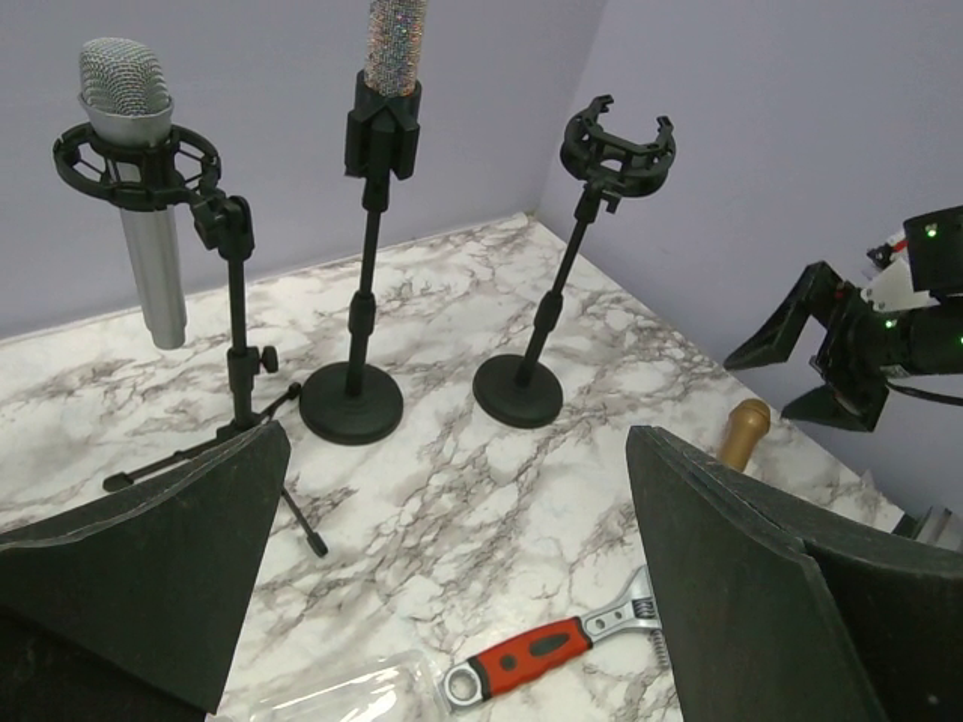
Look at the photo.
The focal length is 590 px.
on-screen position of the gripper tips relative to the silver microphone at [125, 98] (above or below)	Below.
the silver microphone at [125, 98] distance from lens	13.3 inches.
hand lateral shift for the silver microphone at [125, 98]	Left by 8.0 inches.
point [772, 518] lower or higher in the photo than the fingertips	Lower.
